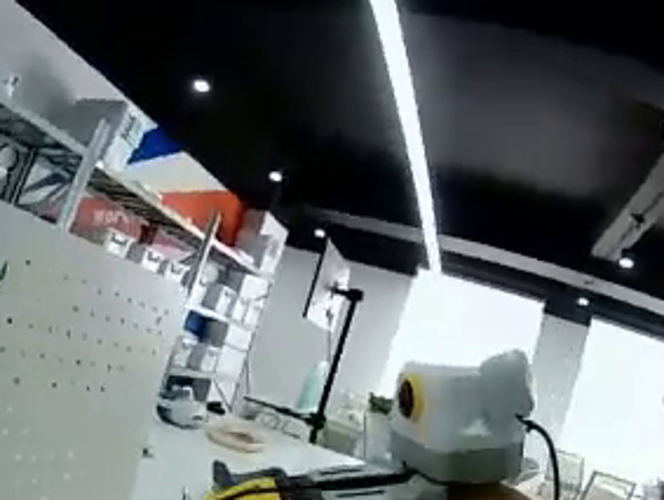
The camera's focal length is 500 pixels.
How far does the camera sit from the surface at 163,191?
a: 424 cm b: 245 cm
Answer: a: 424 cm
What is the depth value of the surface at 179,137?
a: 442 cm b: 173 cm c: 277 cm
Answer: a: 442 cm
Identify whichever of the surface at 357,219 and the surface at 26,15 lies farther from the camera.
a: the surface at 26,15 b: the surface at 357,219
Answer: b: the surface at 357,219
